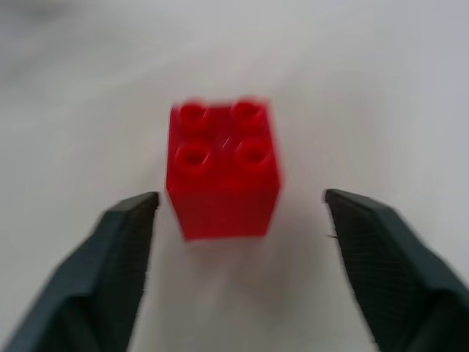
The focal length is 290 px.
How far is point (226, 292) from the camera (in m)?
0.104
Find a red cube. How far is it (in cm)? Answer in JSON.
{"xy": [223, 172], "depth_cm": 9.3}
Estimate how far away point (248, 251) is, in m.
0.113
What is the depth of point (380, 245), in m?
0.067
